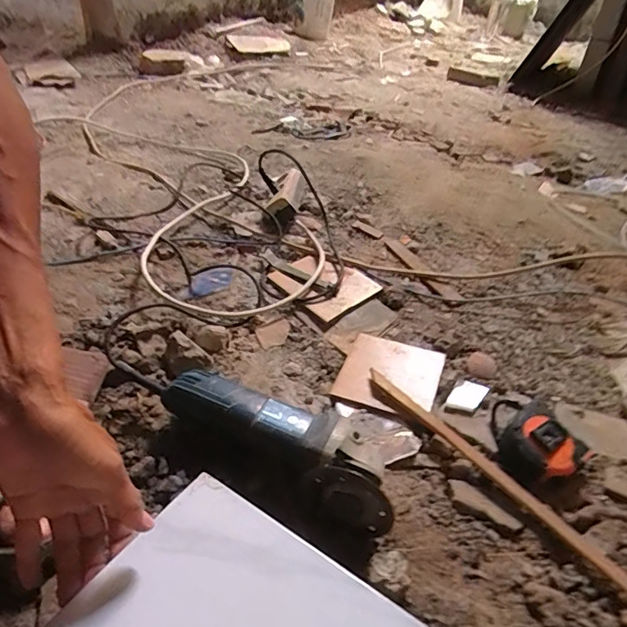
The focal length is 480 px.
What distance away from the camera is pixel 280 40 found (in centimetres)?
230.6

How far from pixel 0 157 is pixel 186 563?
34.9 cm

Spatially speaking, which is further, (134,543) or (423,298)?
(423,298)

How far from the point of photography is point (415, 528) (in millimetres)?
519

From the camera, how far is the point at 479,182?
1258 mm

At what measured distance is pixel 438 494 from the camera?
54.8 cm

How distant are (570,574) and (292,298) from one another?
0.51 meters

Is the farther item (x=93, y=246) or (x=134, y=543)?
(x=93, y=246)

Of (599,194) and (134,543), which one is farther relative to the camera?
(599,194)

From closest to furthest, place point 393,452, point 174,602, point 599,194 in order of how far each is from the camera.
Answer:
point 174,602, point 393,452, point 599,194

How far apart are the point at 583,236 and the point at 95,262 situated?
3.308 feet

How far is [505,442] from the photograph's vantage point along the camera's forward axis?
0.57m

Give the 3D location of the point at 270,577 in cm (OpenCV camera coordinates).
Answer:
(-3.4, 21.4, 38.3)

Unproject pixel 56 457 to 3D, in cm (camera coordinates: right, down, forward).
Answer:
(-17.4, 9.8, 32.3)

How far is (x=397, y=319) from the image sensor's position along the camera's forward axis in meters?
0.76

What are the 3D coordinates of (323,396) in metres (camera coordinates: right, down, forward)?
(0.013, 0.111, 0.637)

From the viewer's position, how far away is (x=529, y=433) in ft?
1.82

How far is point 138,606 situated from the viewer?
1.183ft

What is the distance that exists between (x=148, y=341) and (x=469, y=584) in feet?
1.64

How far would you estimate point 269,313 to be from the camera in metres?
0.76

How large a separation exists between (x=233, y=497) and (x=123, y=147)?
3.703ft

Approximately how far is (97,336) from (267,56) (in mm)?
1917

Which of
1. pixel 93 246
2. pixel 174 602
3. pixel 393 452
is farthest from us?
pixel 93 246
